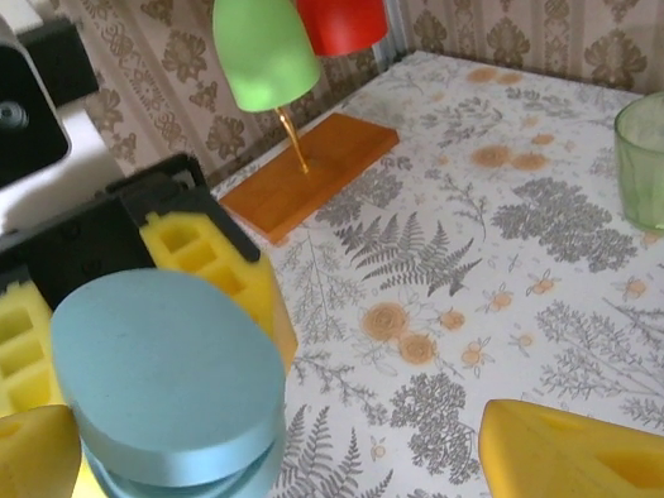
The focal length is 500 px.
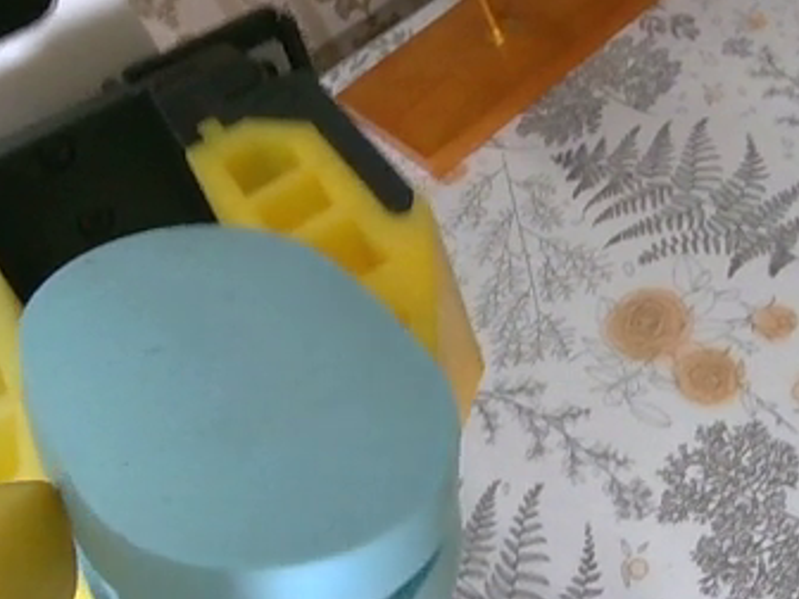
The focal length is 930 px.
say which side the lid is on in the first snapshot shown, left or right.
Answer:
left
